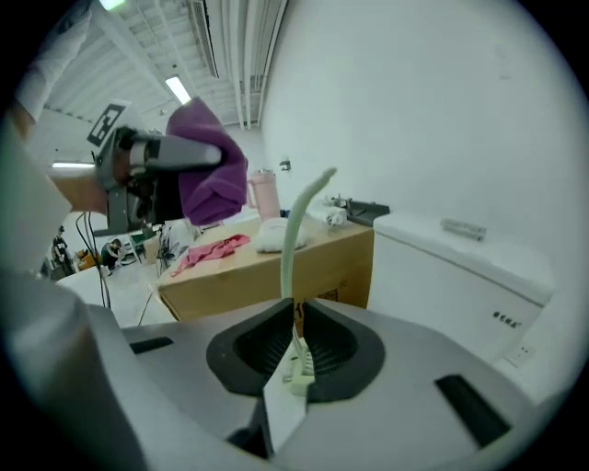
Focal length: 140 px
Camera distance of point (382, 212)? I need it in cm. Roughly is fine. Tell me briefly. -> The camera sees point (382, 212) at a depth of 50 centimeters.
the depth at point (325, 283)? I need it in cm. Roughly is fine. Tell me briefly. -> Point (325, 283) lies at roughly 46 centimeters from the camera.
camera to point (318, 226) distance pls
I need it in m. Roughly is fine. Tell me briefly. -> In camera coordinates, point (318, 226) has a depth of 0.57 meters.
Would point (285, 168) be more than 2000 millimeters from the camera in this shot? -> No.
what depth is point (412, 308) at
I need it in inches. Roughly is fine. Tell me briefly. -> The camera is separated from point (412, 308) by 9 inches.
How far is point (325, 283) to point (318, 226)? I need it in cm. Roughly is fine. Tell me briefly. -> As the crow flies, point (325, 283) to point (318, 226) is 23 centimeters.
